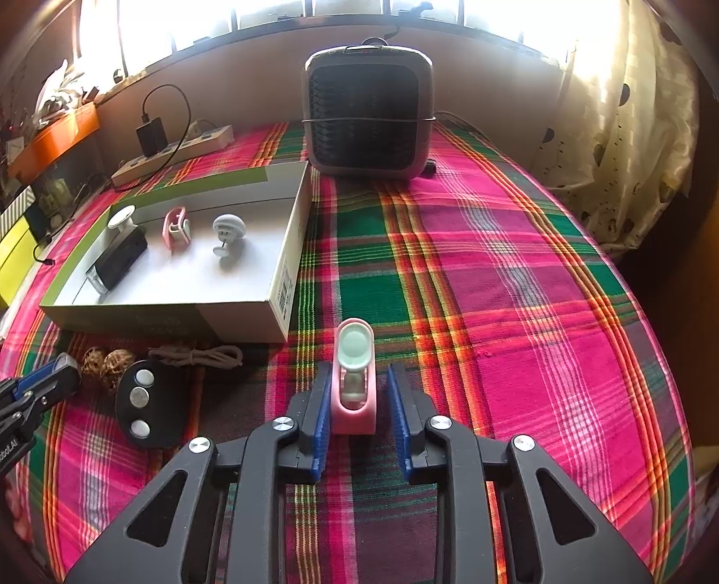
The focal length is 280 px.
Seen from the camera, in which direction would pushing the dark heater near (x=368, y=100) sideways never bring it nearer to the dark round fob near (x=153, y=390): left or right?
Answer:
right
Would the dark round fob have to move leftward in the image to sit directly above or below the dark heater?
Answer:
no
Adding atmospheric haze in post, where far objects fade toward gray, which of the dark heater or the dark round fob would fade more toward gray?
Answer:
the dark heater
